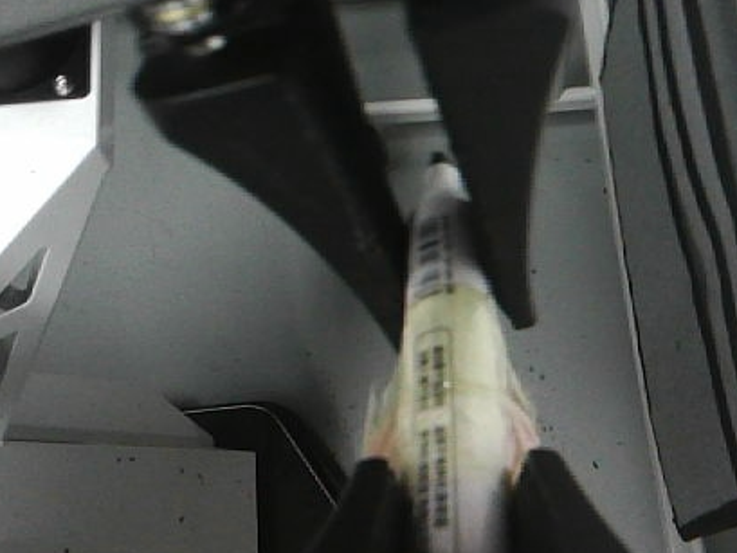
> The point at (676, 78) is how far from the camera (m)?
0.511 m.
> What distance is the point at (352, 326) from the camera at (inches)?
45.7 in from the camera.
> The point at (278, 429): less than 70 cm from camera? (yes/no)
No.
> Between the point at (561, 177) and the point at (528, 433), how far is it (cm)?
110.4 cm or so.
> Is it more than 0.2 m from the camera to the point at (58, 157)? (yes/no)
Yes.
